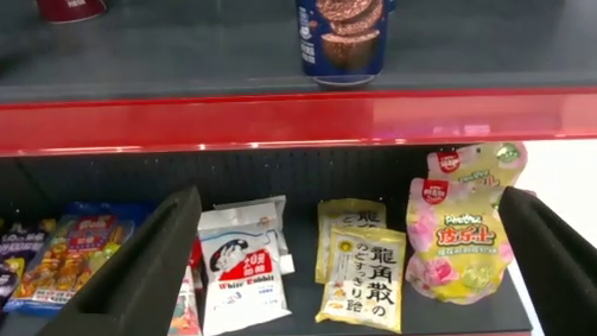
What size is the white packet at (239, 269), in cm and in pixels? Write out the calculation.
True size: about 20.3 cm
Edges: (231, 209), (247, 325)
Size in the image = sqrt((247 - 231)^2 + (325 - 209)^2) = 117 px
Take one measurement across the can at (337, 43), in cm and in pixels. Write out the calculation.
True size: about 6.3 cm
Edges: (299, 43), (385, 43)
Size in the image = 385 - 299 = 86 px
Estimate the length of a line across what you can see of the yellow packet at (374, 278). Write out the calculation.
True size: about 11.8 cm
Edges: (329, 272), (401, 282)
Size in the image = sqrt((401 - 329)^2 + (282 - 272)^2) = 73 px
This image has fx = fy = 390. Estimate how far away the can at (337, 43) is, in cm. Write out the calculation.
Distance from the camera = focal length * true size / size in the image = 390 * 6.3 / 86 = 28.6 cm
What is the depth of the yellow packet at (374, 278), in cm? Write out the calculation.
Distance from the camera = focal length * true size / size in the image = 390 * 11.8 / 73 = 63.0 cm
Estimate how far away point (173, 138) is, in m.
0.288
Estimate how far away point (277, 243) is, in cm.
66.1
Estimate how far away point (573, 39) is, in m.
0.338
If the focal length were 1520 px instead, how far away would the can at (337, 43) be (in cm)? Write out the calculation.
Distance from the camera = focal length * true size / size in the image = 1520 * 6.3 / 86 = 111.3 cm
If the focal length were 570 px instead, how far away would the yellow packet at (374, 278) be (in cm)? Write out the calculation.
Distance from the camera = focal length * true size / size in the image = 570 * 11.8 / 73 = 92.1 cm
